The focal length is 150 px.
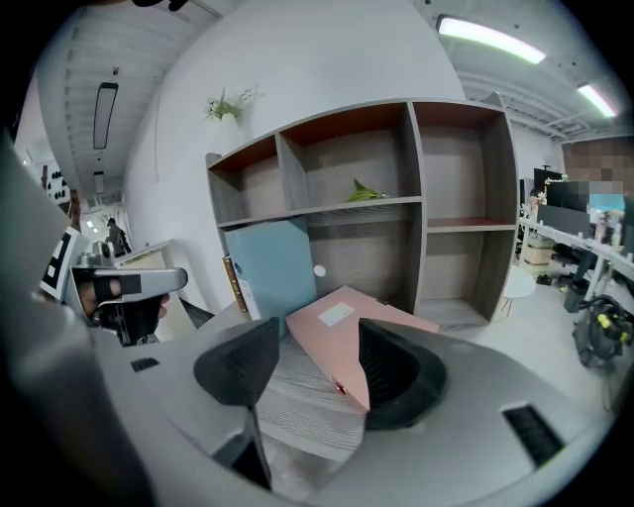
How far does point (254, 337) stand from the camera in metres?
0.080

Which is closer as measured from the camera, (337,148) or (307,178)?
(337,148)

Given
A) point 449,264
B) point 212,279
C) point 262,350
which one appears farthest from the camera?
point 212,279

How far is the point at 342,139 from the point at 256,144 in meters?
0.248

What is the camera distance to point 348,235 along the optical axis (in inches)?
18.46

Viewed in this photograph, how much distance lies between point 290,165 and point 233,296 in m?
0.826

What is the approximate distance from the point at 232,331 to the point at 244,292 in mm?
296

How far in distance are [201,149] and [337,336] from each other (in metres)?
1.031

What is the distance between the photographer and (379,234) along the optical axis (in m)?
0.434

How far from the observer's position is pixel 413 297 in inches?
13.25

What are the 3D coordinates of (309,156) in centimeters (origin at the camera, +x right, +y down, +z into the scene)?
(-3.1, -29.0, 43.4)

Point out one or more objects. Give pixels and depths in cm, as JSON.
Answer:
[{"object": "pink folder", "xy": [343, 333], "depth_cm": 31.9}]

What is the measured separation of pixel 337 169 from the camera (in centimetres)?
42.0

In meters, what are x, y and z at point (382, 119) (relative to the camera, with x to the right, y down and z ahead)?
(0.156, -0.316, 0.284)

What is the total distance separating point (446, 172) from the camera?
31.5 cm

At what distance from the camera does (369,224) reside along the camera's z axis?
1.426 feet

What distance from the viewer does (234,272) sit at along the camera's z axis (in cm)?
48.3

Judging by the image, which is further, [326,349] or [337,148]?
[337,148]
